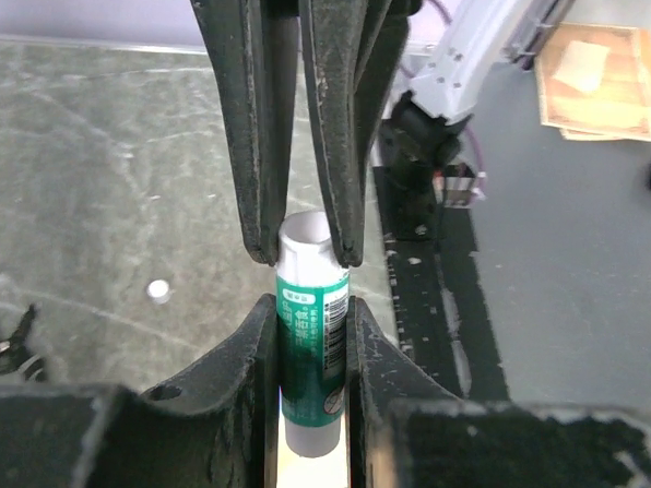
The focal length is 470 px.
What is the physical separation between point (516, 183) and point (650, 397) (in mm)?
322

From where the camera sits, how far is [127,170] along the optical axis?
0.602 metres

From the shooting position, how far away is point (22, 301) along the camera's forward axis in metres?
0.505

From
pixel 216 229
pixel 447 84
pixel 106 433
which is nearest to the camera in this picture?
pixel 106 433

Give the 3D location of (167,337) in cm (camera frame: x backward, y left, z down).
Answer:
(-50.7, 16.8, 10.1)

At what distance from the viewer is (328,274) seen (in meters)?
0.114

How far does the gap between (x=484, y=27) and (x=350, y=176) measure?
1.348 ft

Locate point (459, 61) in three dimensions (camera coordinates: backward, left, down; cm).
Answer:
(-46.7, -13.3, -18.2)

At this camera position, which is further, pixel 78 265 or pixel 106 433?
pixel 78 265

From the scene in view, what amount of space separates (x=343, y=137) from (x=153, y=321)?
471 millimetres

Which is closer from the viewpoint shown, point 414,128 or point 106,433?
point 106,433

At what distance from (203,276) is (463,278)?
316 mm

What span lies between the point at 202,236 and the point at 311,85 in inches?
19.68

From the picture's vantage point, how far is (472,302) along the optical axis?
1.872 feet

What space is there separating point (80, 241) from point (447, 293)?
1.432ft

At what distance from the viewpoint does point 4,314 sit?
49.6 cm

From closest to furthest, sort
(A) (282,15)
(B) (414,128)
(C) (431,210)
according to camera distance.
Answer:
(A) (282,15)
(B) (414,128)
(C) (431,210)

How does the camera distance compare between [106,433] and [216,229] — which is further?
[216,229]

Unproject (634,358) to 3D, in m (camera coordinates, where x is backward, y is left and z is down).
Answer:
(-0.567, -0.383, 0.142)

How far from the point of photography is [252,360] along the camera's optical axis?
0.093 meters

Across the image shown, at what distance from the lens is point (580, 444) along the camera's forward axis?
1.23 inches

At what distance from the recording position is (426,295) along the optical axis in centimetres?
57.0

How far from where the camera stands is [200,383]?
0.269ft
